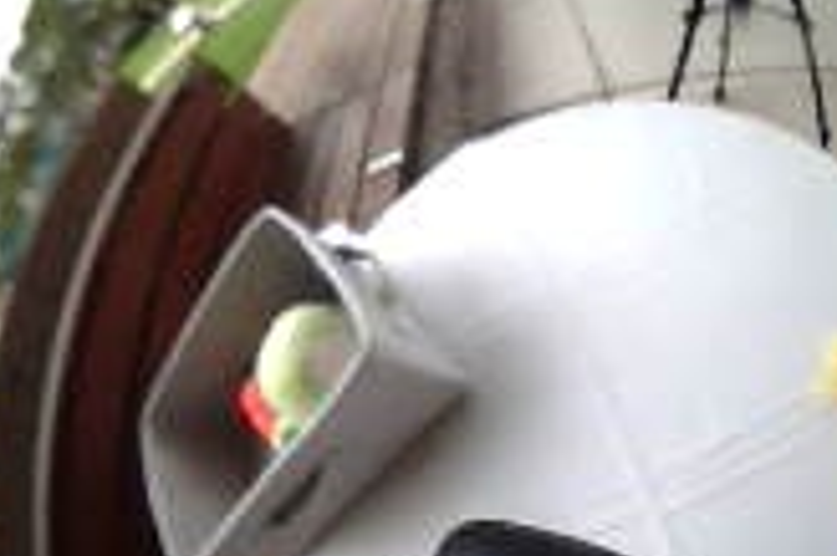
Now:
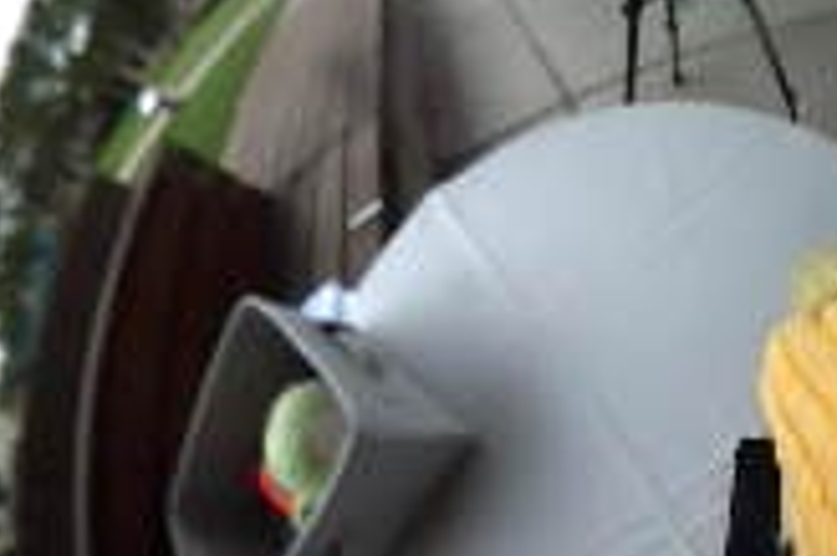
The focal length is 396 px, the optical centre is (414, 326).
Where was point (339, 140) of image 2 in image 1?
[371, 85]
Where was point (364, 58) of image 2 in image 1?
[412, 10]
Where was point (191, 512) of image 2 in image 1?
[165, 425]
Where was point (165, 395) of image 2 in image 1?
[153, 309]
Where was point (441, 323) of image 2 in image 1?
[455, 272]
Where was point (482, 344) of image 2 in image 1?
[493, 298]
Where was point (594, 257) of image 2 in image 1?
[617, 235]
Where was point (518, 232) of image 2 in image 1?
[546, 198]
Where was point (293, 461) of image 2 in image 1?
[285, 381]
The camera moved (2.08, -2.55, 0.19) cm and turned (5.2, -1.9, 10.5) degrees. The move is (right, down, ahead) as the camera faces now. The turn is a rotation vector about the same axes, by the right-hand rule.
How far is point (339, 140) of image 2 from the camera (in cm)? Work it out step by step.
Match in image 1: (371, 85)
Lens distortion: too large to triangulate
Depth ~ 143.0 cm
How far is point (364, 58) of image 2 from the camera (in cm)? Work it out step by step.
Match in image 1: (412, 10)
Lens distortion: too large to triangulate
Depth ~ 159.5 cm
